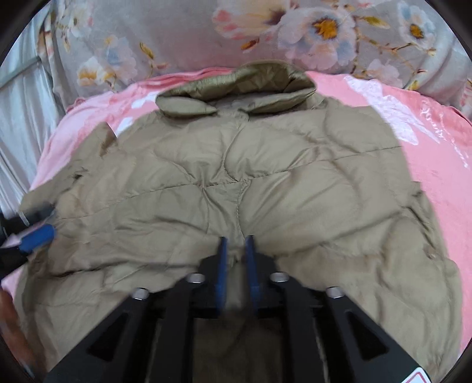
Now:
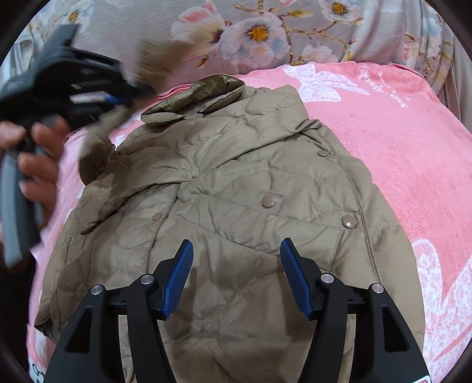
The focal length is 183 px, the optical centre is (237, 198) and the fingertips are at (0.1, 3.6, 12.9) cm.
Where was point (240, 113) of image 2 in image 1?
[319, 137]
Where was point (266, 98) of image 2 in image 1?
[355, 122]
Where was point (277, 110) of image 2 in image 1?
[377, 151]
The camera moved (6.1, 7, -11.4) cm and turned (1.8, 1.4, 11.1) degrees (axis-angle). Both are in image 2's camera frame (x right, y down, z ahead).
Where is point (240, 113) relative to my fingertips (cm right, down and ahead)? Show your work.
In image 1: (319, 137)
Lens distortion: too large to triangulate
Estimated depth ≈ 28.6 cm
Right of the camera ≈ 0.6 cm
Down from the camera ≈ -14.3 cm
Offset = (right, down, depth) - fingertips = (0.6, -14.3, 28.6) - (0.1, 3.6, 12.9) = (0.5, -17.9, 15.7) cm
Between the fingers? no
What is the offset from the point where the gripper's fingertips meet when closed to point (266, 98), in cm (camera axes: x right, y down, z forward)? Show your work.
In image 1: (355, 122)
Lens distortion: too large to triangulate
Estimated depth ≈ 28.4 cm
Right of the camera ≈ 5.1 cm
Down from the camera ≈ -17.5 cm
Offset = (right, down, depth) - fingertips = (5.1, -17.5, 28.4) - (0.1, 3.6, 12.9) = (5.0, -21.1, 15.5) cm
Between the fingers? no
